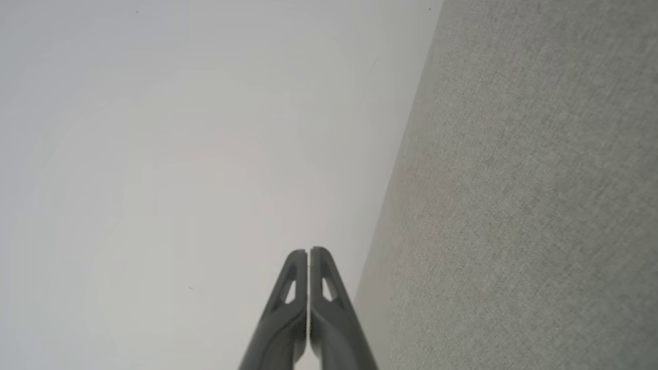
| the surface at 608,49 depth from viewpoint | 15 centimeters |
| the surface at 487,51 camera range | 25 centimeters |
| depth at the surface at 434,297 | 27 centimeters |
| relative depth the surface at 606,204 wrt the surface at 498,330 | -5 centimeters |
